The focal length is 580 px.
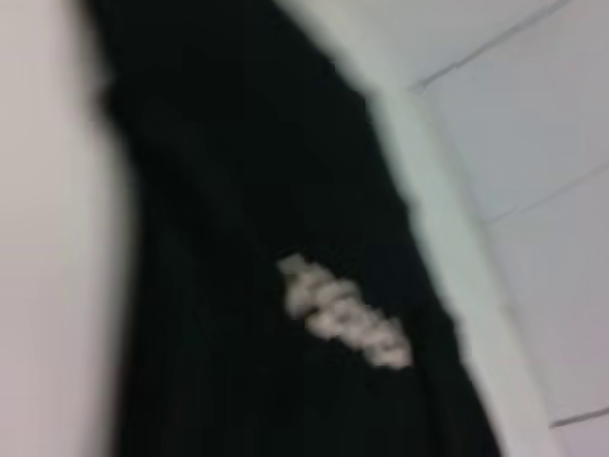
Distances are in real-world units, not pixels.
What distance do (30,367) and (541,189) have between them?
1.000 meters

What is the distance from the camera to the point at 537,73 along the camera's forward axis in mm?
1125

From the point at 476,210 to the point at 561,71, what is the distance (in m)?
0.303

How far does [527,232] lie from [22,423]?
980 mm

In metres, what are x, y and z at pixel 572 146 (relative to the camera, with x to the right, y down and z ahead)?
(0.489, -0.153, 1.043)

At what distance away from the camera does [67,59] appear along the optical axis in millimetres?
326

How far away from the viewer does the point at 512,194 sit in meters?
1.075

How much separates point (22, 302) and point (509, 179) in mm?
1006

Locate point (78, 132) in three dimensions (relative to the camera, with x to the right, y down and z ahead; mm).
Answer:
(-114, -52, 303)

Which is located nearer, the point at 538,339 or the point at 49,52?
the point at 49,52

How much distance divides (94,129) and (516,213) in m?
0.901

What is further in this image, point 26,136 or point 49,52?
point 49,52

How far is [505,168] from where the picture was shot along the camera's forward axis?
3.608ft

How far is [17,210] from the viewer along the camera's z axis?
0.245 m

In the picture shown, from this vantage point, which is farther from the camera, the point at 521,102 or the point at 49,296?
the point at 521,102

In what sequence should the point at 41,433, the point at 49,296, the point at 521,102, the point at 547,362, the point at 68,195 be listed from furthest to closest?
1. the point at 521,102
2. the point at 547,362
3. the point at 68,195
4. the point at 49,296
5. the point at 41,433

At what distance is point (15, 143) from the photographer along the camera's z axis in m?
0.265

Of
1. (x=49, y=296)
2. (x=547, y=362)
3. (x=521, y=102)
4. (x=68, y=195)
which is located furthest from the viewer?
(x=521, y=102)

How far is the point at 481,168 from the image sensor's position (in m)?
1.127

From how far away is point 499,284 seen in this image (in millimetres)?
1036

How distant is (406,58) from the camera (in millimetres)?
1208

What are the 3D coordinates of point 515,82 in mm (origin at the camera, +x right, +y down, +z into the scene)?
(425, -293, 1144)

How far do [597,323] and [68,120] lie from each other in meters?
0.886
